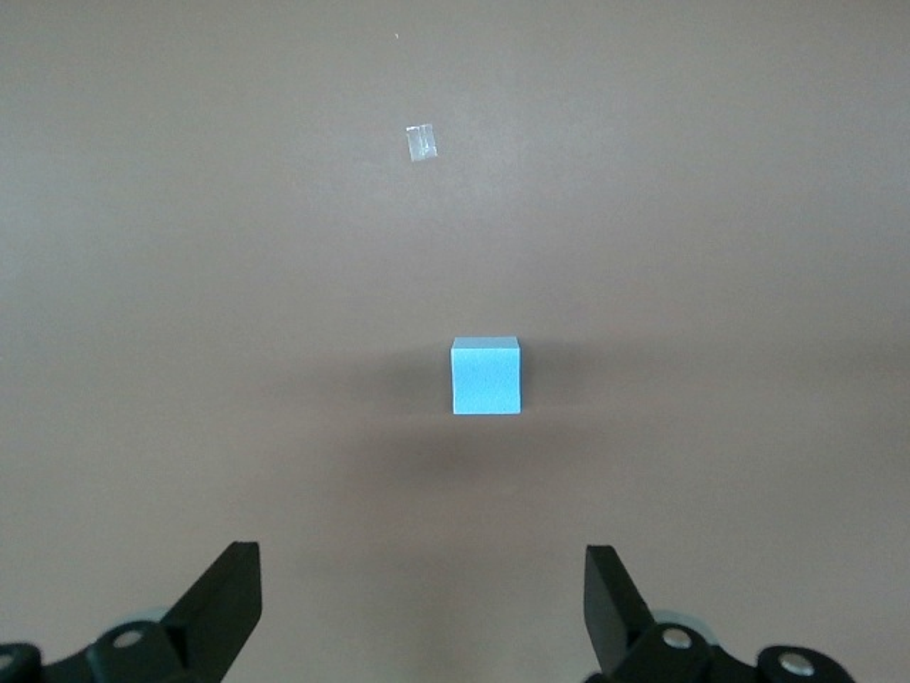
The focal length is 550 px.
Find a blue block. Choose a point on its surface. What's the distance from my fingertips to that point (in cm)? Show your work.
Where the fingertips would meet: at (424, 556), depth: about 16.4 cm
Blue block: at (485, 362), depth: about 48.3 cm
Forward = object depth - fingertip depth = 48.3 - 16.4 = 31.9 cm
Right of the fingertips: about 3.3 cm
Down from the fingertips: about -5.0 cm
Distance = sqrt(forward^2 + right^2 + down^2) = sqrt(31.9^2 + 3.3^2 + (-5.0)^2) = 32.5 cm
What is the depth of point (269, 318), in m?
0.543
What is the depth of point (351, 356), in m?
0.549
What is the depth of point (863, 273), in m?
0.518
